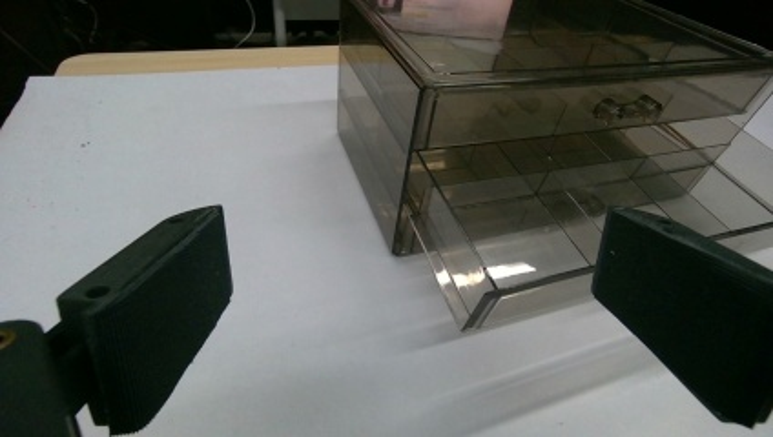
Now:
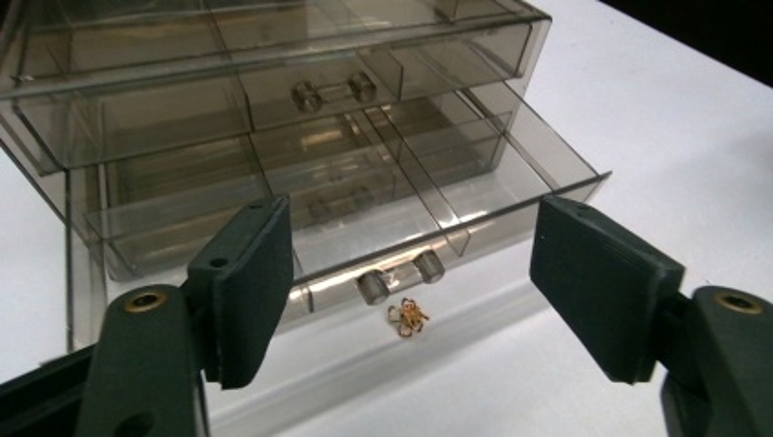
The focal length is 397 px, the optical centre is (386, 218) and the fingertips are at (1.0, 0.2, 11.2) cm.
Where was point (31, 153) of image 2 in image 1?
[420, 133]
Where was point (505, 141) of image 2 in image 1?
[714, 170]
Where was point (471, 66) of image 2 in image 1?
[703, 102]
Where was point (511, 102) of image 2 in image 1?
[730, 135]
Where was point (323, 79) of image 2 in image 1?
[622, 98]
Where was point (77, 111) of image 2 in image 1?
[467, 103]
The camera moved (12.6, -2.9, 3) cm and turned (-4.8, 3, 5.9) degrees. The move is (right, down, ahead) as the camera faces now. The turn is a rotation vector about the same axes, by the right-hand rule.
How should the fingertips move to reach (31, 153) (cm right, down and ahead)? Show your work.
Same point in image 1: (420, 133)
Lens distortion: small
With the camera's turn undone = (420, 133) rotated by (4.8, -3, -5.9) degrees = (389, 96)
Shift in x = 389 − 31 = 358 px
Pixels from centre = 389 − 386 = 3 px
Depth = (focal length × move right − pixels from centre × move ahead) / shift = (397 × 12.6 − 3 × 3) / 358 = (5002.2 − 9) / 358 = 4993.2 / 358 = 13.9 cm
Right of the camera ≈ -12.6 cm
Down from the camera ≈ -2.3 cm
Offset = (right, down, depth) − fingertips = (-12.6, -2.3, 13.9) − (1.0, 0.2, 11.2) = (-13.6, -2.5, 2.7) cm
Between the fingers? no
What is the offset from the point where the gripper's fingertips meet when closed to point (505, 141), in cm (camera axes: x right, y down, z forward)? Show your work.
Same point in image 1: (714, 170)
Lens distortion: small
With the camera's turn undone = (714, 170) rotated by (4.8, -3, -5.9) degrees = (677, 107)
Shift in x = 677 − 505 = 172 px
Pixels from centre = 677 − 386 = 291 px
Depth = (focal length × move right − pixels from centre × move ahead) / shift = (397 × 12.6 − 291 × 3) / 172 = (5002.2 − 873) / 172 = 4129.2 / 172 = 24.0 cm
Right of the camera = (x − centre x) × depth / focal length = (505 − 386) × 24.0 / 397 = 7.2 cm
Down from the camera = (y − centre y) × depth / focal length = (141 − 218) × 24.0 / 397 = -4.7 cm
Offset = (right, down, depth) − fingertips = (7.2, -4.7, 24.0) − (1.0, 0.2, 11.2) = (6.2, -4.9, 12.8) cm
Between the fingers? no
